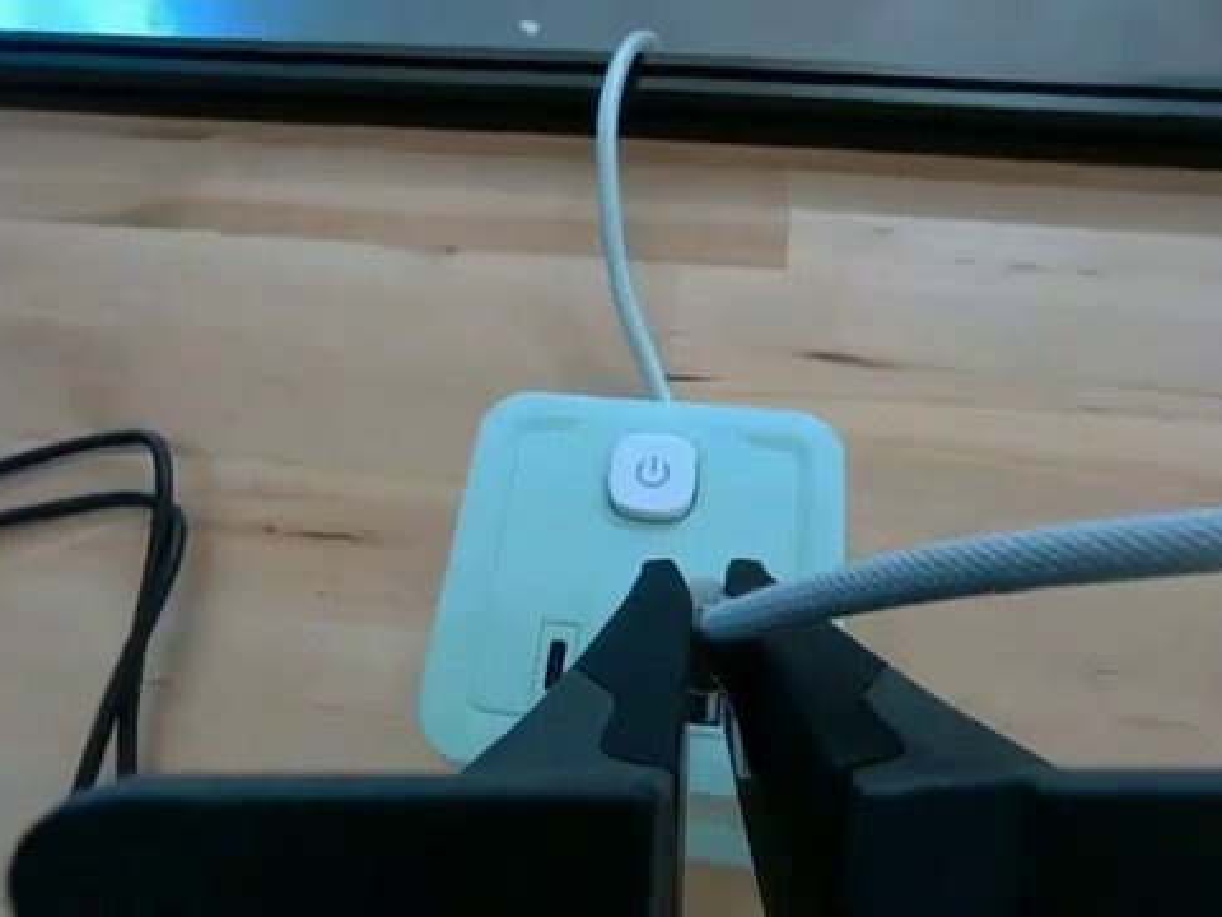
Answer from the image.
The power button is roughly 1.5 cm across.
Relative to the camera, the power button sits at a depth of 14.2 cm.
